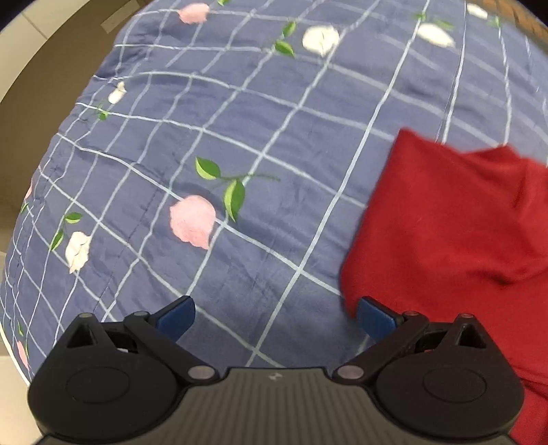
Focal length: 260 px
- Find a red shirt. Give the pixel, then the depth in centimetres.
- (445,223), 15.7 centimetres
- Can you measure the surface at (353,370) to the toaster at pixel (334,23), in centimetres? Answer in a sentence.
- I can't spot any toaster.
